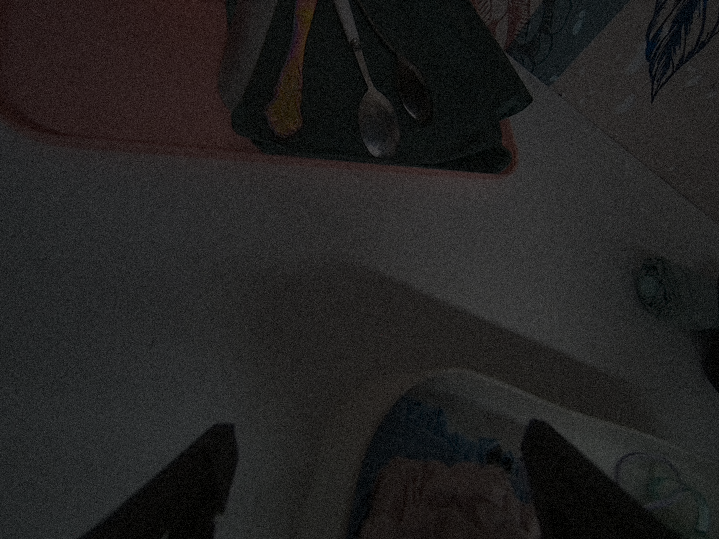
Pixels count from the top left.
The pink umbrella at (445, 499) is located 3.2 cm from the end effector's fingertips.
